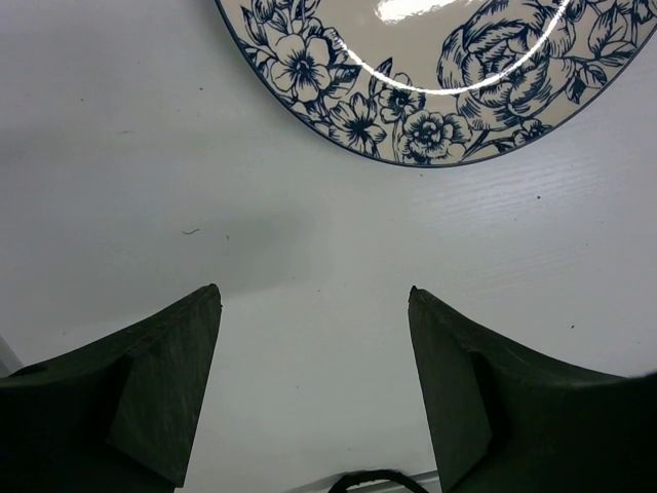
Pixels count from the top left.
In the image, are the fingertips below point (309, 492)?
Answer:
no
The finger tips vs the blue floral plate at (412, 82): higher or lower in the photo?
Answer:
lower
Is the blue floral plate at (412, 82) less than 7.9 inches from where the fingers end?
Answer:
yes
